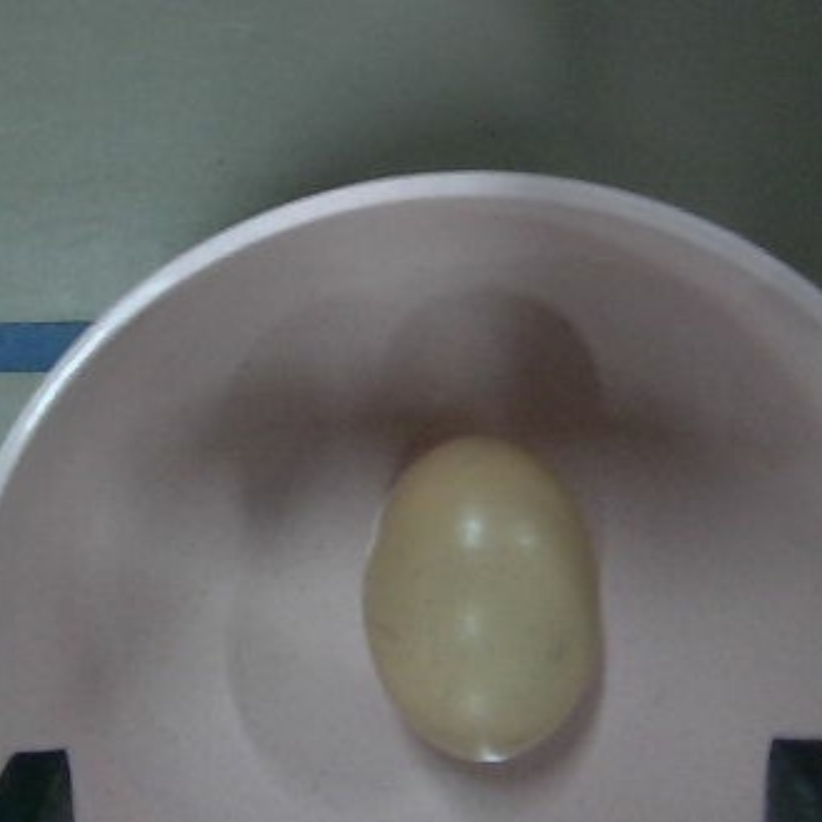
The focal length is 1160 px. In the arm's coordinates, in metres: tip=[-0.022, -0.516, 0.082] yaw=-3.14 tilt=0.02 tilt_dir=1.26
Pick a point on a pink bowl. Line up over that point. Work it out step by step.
Pink bowl: pixel (156, 608)
Where the gripper would land: (396, 668)
Gap right in the picture ~ -0.044 m
Gap up in the picture ~ 0.005 m
Picture right, in the arm's axes = (cos(yaw), sin(yaw)) = (cos(-3.14), sin(-3.14)) = (-1.000, -0.002)
Picture up, in the arm's axes = (-sin(yaw), cos(yaw)) = (0.002, -1.000)
Move = gap right * picture right + gap up * picture up = -0.044 * (-1.000, -0.002) + 0.005 * (0.002, -1.000) = (0.044, -0.005) m
Goal = tip + move = (-0.022, -0.516) + (0.044, -0.005) = (0.022, -0.521) m
Length of the move = sqrt(0.044**2 + (-0.005)**2) = 0.044 m
Lined up already (within 0.02 m)? 0.044 >= 0.02, so no
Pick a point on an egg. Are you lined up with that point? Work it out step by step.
Egg: pixel (483, 633)
Where the gripper would land: (396, 668)
Gap right in the picture ~ 0.014 m
Gap up in the picture ~ 0.007 m
Picture right, in the arm's axes = (cos(yaw), sin(yaw)) = (cos(-3.14), sin(-3.14)) = (-1.000, -0.002)
Picture up, in the arm's axes = (-sin(yaw), cos(yaw)) = (0.002, -1.000)
Move = gap right * picture right + gap up * picture up = 0.014 * (-1.000, -0.002) + 0.007 * (0.002, -1.000) = (-0.014, -0.007) m
Goal = tip + move = (-0.022, -0.516) + (-0.014, -0.007) = (-0.036, -0.523) m
Length of the move = sqrt((-0.014)**2 + (-0.007)**2) = 0.016 m
Lined up (within 0.02 m)? 0.016 < 0.02, so yes
